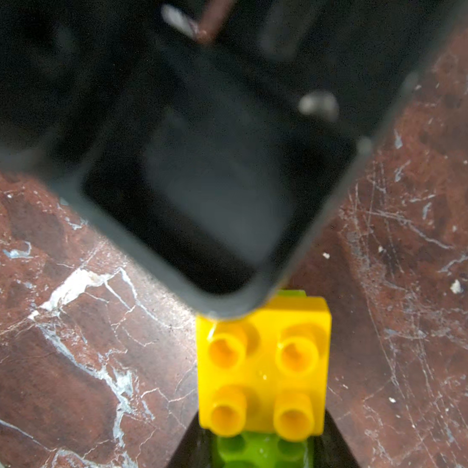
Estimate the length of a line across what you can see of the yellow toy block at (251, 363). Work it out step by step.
True size ~ 3.4 cm
Edge pixels: (197, 360), (327, 369)
Size in the image = sqrt((327 - 197)**2 + (369 - 360)**2) = 130 px
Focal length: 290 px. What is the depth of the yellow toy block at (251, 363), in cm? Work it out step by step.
Distance = focal length * true size / size in the image = 290 * 3.4 / 130 = 7.6 cm
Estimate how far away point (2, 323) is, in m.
0.160
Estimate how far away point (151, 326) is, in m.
0.154
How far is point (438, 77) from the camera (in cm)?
11.9
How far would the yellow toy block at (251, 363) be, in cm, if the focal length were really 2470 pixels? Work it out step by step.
Distance = focal length * true size / size in the image = 2470 * 3.4 / 130 = 64.6 cm
